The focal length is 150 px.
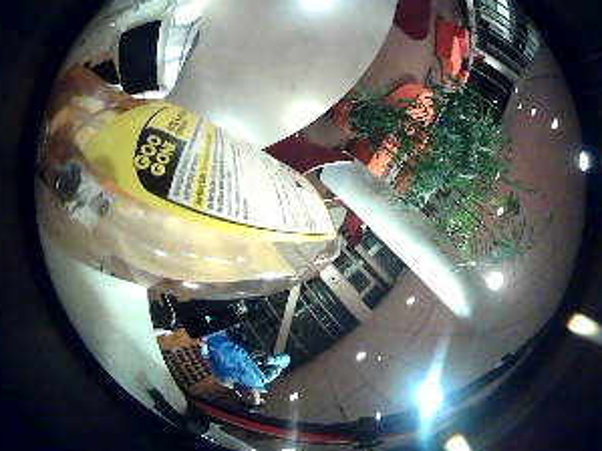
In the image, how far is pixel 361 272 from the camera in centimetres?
369.0

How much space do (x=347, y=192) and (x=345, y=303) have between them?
2.90 meters

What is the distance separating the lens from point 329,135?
4.766ft

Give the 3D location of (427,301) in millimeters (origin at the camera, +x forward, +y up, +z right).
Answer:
(2548, -1850, 2635)

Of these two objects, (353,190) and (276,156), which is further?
(353,190)

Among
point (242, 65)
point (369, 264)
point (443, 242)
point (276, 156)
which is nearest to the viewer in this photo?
point (242, 65)

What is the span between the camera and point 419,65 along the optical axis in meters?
1.15

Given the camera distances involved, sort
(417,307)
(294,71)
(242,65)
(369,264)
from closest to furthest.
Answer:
(242,65) → (294,71) → (417,307) → (369,264)

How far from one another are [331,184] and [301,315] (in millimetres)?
3335

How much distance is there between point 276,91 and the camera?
0.23 metres

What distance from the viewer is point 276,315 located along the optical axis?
133.20 inches

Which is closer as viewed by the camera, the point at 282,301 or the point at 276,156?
the point at 276,156

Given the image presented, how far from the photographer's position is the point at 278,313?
3.40m

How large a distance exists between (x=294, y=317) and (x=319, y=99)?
165.18 inches

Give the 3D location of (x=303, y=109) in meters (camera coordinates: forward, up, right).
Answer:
(0.289, 0.268, 0.000)

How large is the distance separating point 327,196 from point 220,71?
1.97 meters

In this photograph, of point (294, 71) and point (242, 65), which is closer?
point (242, 65)

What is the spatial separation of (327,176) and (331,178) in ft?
0.22

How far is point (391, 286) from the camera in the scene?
311.5 centimetres

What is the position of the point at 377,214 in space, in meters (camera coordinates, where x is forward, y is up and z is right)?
(1.227, 0.072, 0.659)

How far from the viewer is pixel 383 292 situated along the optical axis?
3.19 metres

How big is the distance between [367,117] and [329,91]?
84.0 cm

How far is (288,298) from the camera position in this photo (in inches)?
133.95
